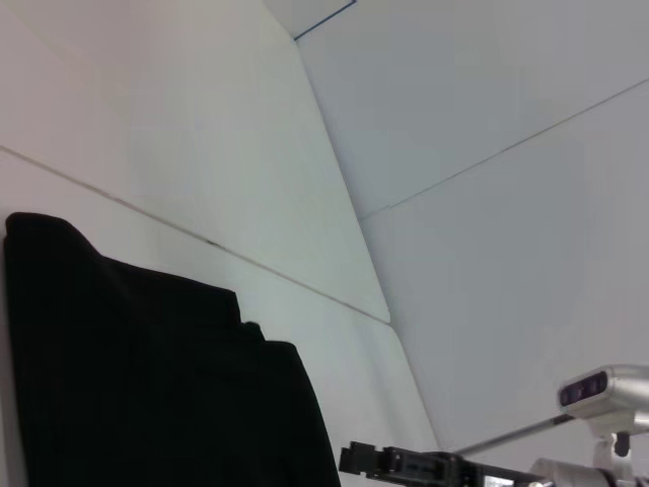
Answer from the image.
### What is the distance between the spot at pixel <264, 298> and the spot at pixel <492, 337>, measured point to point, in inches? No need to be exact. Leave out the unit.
16

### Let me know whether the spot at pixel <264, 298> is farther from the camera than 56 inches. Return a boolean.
false

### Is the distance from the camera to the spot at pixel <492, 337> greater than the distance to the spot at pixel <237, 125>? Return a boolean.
true

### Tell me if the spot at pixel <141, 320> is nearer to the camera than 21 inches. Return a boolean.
true

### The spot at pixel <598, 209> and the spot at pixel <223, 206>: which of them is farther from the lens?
spot at pixel <598, 209>

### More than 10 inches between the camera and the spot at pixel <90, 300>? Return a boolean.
true

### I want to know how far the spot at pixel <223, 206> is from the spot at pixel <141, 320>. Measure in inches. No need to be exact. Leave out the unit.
8

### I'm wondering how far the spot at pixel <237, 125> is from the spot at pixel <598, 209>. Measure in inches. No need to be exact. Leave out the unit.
19

